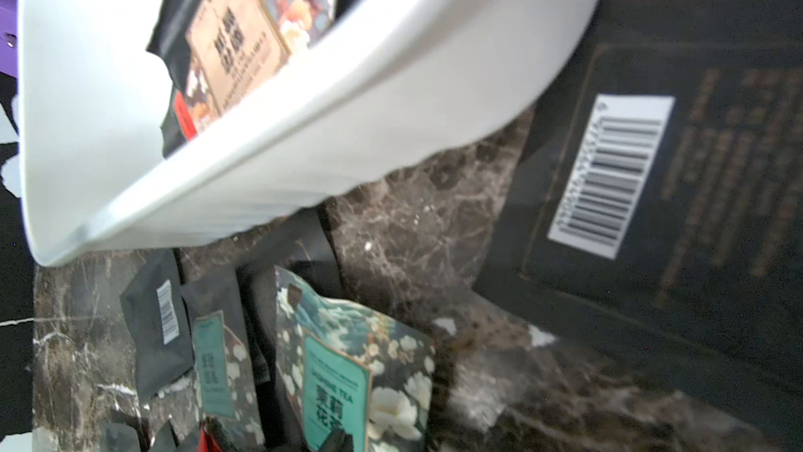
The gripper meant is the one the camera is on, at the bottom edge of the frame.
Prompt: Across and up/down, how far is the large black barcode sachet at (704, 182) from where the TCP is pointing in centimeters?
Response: 6.2 to the right and 6.9 up

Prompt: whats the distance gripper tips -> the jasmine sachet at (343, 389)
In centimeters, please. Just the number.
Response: 2.9

